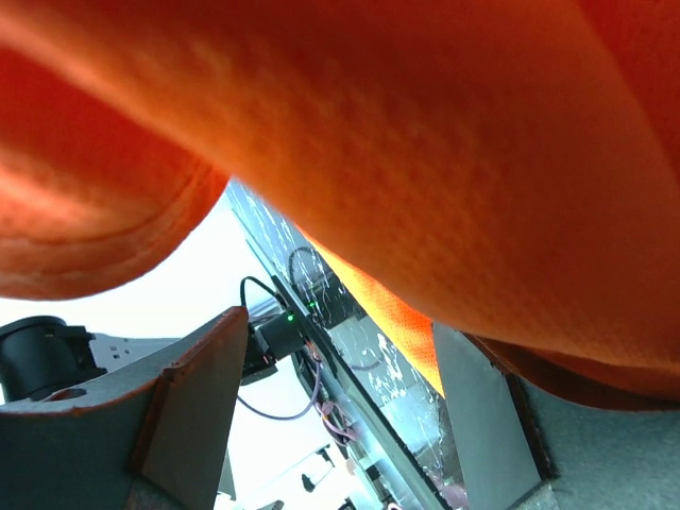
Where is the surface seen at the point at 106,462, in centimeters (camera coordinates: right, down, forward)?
(-3.6, 3.1, 6.2)

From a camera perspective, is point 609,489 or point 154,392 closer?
point 609,489

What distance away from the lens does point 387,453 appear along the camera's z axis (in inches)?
22.15

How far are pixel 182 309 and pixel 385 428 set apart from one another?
612 millimetres

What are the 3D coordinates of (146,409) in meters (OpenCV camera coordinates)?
(-0.036, 0.027, 0.074)

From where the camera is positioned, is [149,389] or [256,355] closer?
[149,389]

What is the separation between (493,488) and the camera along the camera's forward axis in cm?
9.3

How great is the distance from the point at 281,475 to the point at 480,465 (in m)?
2.576

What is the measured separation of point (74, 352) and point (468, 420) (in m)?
0.431

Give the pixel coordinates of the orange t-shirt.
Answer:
(425, 128)

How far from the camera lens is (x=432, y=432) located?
0.290 meters

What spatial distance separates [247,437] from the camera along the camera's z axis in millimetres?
2168

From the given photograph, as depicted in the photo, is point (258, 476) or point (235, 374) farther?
point (258, 476)

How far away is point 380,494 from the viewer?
0.956m

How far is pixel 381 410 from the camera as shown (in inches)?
17.23

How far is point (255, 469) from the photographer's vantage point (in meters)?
2.227

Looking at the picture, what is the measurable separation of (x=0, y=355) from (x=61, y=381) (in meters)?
0.064

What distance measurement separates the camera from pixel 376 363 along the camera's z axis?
0.335 meters
